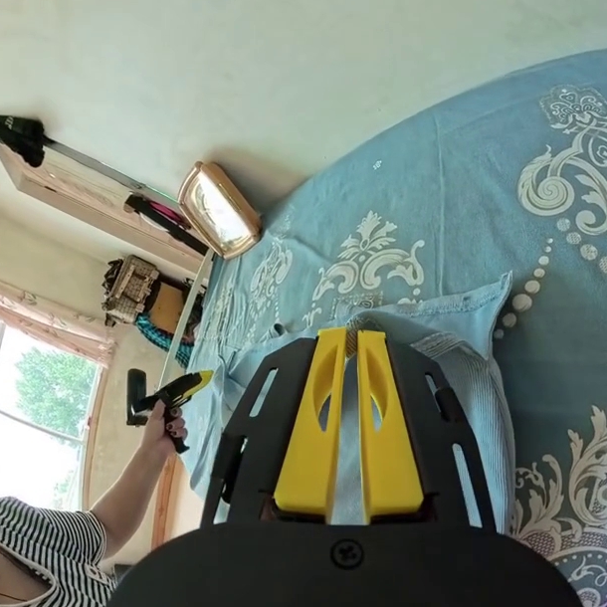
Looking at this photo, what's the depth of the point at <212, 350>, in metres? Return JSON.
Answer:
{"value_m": 1.076}
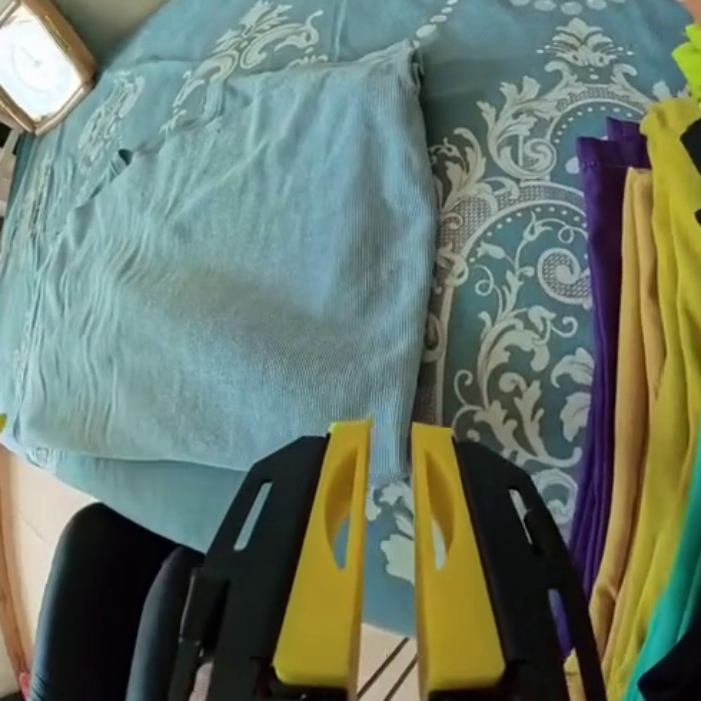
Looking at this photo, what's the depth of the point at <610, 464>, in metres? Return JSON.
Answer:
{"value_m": 0.192}
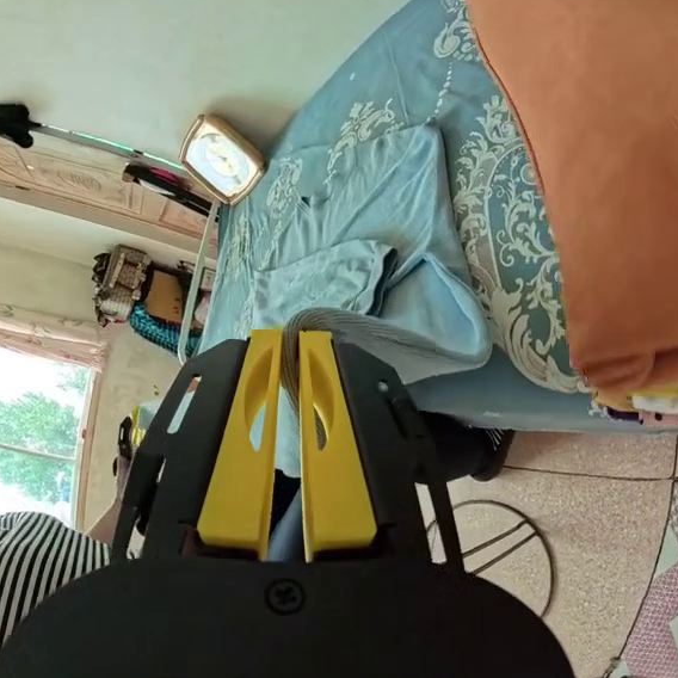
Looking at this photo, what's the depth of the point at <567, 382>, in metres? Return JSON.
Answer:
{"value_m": 0.324}
